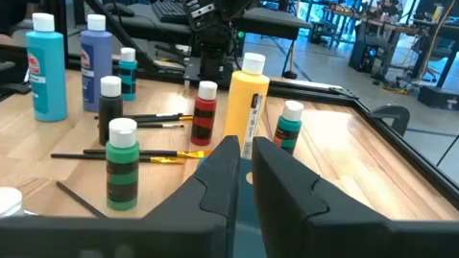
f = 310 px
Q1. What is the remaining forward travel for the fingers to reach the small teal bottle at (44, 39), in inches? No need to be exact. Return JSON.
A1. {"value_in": 13}

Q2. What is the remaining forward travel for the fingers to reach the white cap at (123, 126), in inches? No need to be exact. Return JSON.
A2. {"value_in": 7}

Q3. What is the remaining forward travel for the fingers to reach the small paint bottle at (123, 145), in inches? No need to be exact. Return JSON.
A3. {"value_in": 7}

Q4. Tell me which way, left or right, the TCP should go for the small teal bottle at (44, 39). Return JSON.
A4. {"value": "left"}

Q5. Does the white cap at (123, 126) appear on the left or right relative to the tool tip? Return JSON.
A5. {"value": "left"}

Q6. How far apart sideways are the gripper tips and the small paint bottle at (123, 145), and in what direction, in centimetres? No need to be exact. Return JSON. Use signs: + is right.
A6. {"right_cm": -11}

